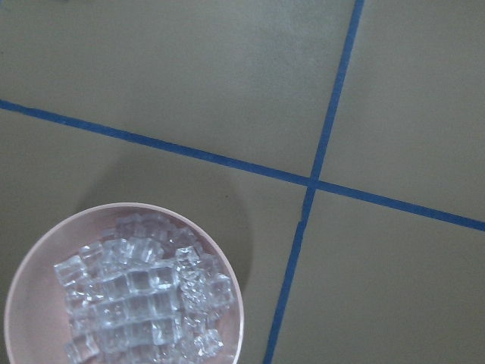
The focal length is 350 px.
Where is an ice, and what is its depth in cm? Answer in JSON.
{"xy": [70, 271], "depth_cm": 34.1}
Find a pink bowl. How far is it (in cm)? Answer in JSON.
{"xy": [35, 329], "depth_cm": 32.1}
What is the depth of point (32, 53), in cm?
40.1
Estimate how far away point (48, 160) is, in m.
0.397
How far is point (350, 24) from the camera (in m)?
0.400
